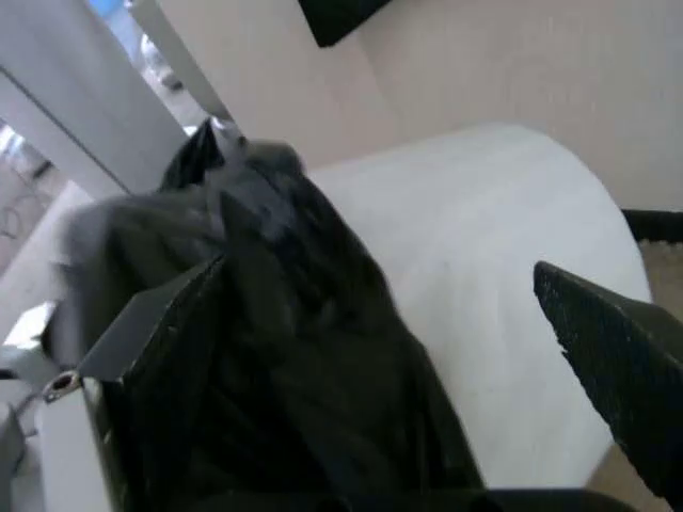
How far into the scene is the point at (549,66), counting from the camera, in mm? Roughly 458 millimetres from the viewpoint.
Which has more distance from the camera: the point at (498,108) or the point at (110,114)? That would be the point at (110,114).
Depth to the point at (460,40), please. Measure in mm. Roughly 488 millimetres from the viewpoint.
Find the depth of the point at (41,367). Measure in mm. I'd estimate 239 millimetres.
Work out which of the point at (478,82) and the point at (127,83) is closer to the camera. Closer: the point at (478,82)
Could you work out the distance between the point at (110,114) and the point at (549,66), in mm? About 1309 millimetres, straight-line.
